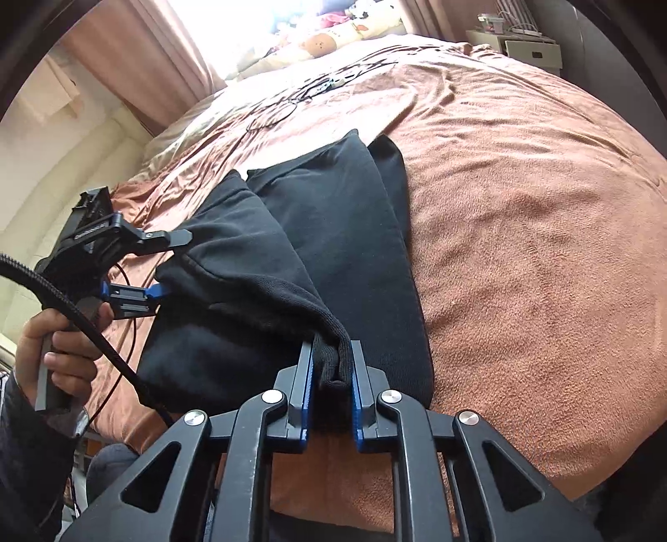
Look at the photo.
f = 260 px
### Given 0.3 m, is pixel column 120, row 196 nearer the camera than that?
A. Yes
B. No
B.

### What is the depth separation between pixel column 402, row 344 and pixel column 174, row 154, the farther of the two?
A. 0.313 m
B. 0.824 m
C. 0.508 m
B.

### Between the brown blanket at column 521, row 249 and pixel column 181, row 108, what's closest to the camera?
A. pixel column 181, row 108
B. the brown blanket at column 521, row 249
B.

